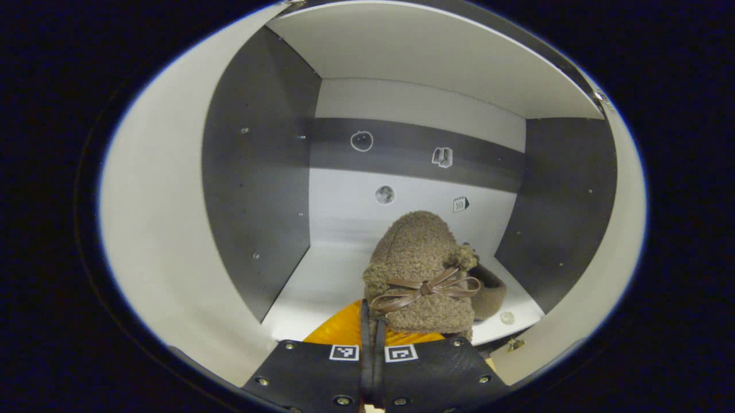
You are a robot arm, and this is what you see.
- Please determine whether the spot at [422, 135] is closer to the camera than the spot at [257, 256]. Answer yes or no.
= no
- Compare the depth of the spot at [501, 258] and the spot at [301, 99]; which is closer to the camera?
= spot at [301, 99]
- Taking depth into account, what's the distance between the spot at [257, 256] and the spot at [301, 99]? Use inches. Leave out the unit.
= 11.4
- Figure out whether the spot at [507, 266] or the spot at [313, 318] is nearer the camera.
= spot at [313, 318]
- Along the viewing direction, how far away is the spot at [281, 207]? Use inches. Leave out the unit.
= 10.7
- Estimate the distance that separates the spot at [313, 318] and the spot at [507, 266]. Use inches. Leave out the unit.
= 19.2
